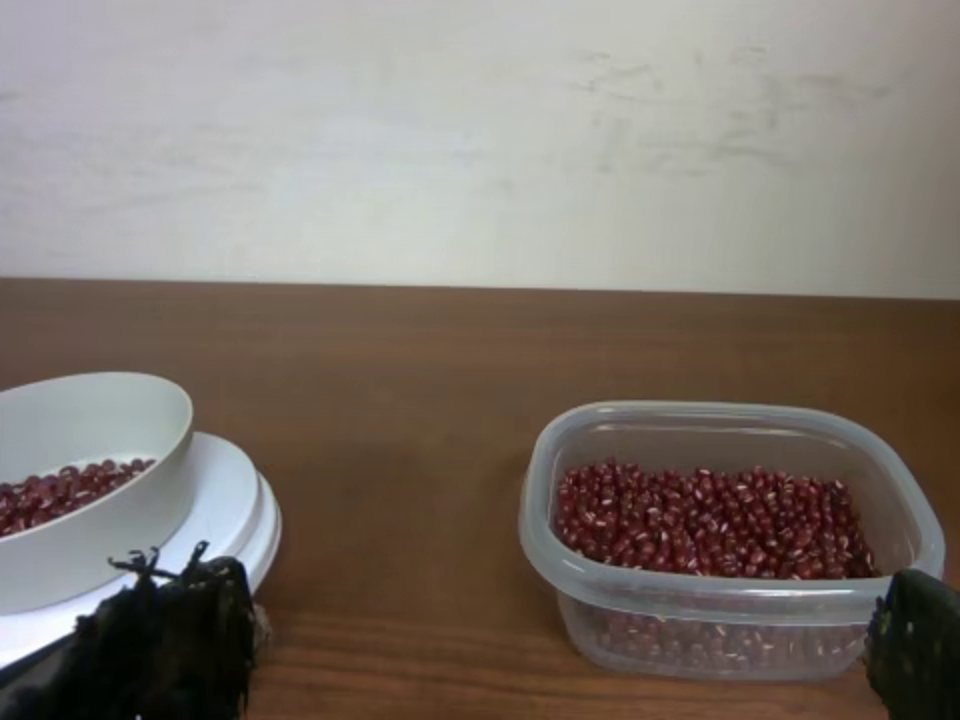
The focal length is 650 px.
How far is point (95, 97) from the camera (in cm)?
56.7
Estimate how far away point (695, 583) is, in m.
0.222
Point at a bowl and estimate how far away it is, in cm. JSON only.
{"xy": [687, 627], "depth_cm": 23.7}
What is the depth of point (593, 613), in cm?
24.4
